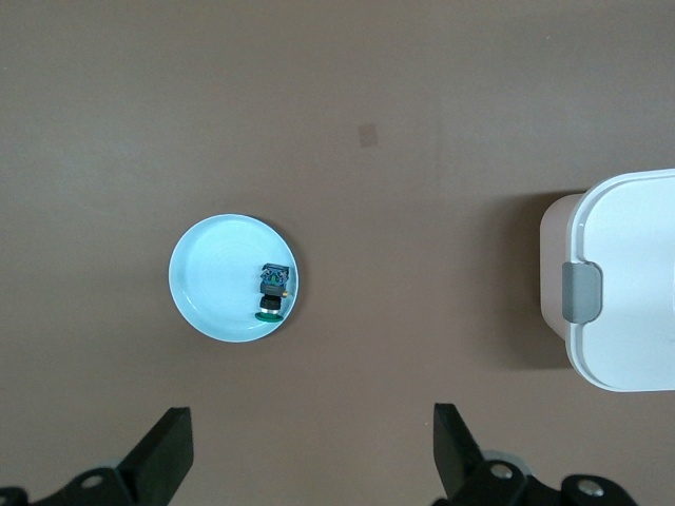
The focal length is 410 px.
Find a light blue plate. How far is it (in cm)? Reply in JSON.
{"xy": [218, 258], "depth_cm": 59.0}
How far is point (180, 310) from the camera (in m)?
0.588
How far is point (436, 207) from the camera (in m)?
0.569
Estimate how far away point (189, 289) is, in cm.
59.9
